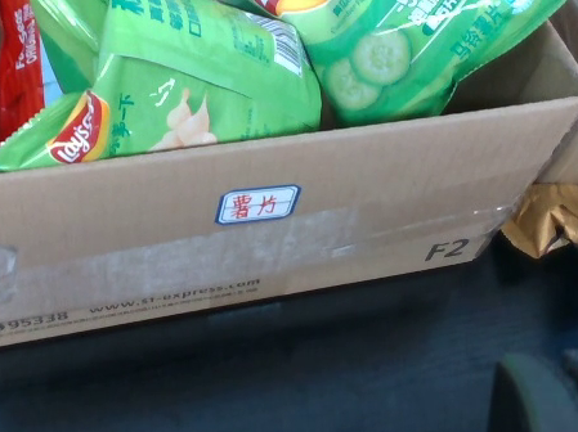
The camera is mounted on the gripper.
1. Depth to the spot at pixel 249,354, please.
Maybe 450 mm.
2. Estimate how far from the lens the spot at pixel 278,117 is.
375 mm from the camera.
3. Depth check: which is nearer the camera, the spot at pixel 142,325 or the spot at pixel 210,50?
Pretty sure it's the spot at pixel 210,50.
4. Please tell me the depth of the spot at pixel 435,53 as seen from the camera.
Around 395 mm.
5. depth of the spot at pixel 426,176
395 mm from the camera.
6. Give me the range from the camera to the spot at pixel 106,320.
Roughly 430 mm.
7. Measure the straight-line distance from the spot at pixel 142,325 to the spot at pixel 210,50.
Straight line: 177 mm.
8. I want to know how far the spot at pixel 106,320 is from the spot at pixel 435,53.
It comes to 227 mm.
